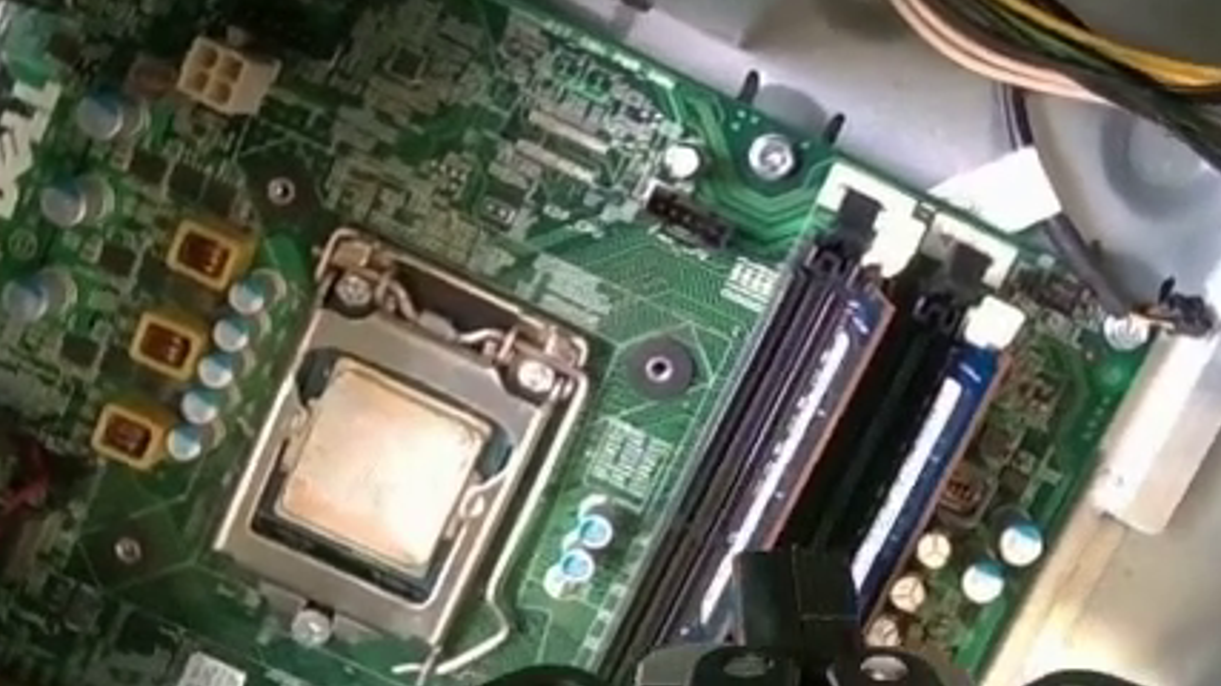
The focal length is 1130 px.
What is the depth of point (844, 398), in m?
0.200
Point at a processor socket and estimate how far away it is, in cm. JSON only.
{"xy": [430, 395], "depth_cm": 20.3}
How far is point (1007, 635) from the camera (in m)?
0.226
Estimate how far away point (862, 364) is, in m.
0.199
